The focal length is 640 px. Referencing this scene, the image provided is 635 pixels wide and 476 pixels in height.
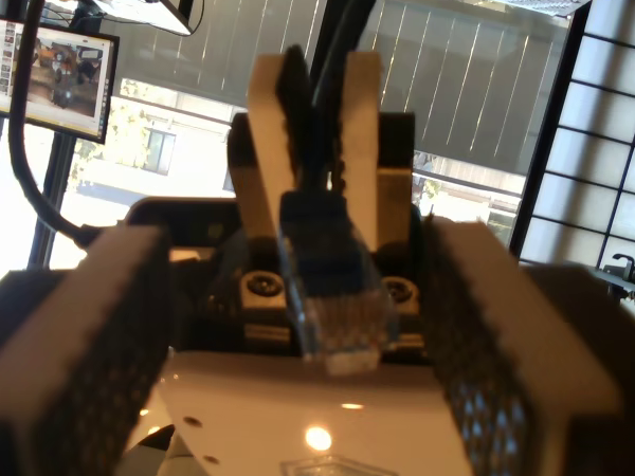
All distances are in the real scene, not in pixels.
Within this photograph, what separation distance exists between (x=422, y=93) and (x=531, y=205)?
66.5cm

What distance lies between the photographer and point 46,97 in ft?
6.856

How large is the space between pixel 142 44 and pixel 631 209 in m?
1.959

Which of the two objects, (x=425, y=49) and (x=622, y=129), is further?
(x=425, y=49)

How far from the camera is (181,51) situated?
2559 millimetres

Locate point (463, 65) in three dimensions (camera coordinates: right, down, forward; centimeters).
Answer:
(59.6, -70.9, 267.0)

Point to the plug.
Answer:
[328, 313]

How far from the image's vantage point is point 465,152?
270.2cm

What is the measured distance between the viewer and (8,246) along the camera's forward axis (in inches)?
96.81

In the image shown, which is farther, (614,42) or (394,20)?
(394,20)

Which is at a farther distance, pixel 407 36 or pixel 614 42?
pixel 407 36

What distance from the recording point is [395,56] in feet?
8.927

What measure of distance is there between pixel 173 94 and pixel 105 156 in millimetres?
394

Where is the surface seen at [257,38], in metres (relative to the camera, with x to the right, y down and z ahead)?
(-0.231, -0.770, 2.500)

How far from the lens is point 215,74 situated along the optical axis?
2.549 meters

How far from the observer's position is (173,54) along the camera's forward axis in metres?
2.567

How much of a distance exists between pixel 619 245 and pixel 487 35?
3.213 feet

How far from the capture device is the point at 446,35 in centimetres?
267.6
